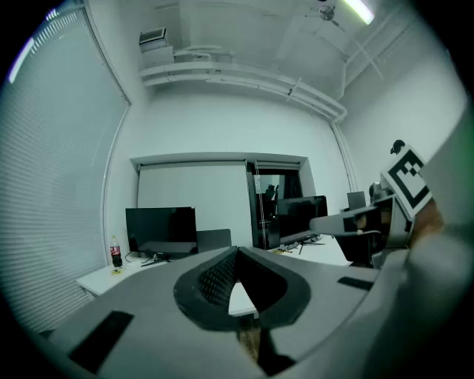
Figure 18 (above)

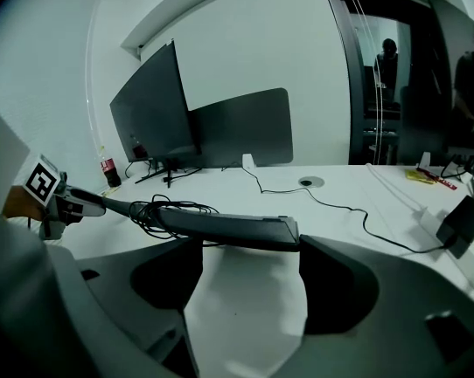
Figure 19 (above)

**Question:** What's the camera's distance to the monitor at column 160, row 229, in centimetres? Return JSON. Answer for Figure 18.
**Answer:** {"estimate_cm": 73.8}

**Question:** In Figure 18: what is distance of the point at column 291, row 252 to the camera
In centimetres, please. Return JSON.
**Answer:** {"estimate_cm": 81.6}

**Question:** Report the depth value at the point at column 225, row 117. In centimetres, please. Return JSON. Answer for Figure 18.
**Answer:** {"estimate_cm": 127.3}

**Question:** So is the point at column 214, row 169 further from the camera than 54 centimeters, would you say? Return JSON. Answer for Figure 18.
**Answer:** {"estimate": true}

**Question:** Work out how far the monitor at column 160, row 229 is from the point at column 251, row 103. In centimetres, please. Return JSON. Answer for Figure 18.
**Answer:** {"estimate_cm": 191.0}

